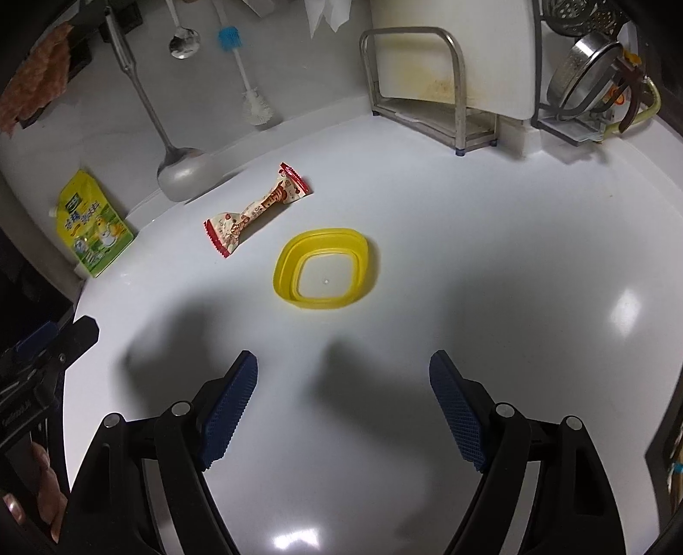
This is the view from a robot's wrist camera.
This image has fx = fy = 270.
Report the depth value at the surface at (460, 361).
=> 15.1 cm
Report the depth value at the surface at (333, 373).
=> 16.5 cm
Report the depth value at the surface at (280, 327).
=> 19.5 cm
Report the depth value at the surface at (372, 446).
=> 13.1 cm
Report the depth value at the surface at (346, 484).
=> 12.0 cm
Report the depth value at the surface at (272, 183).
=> 33.1 cm
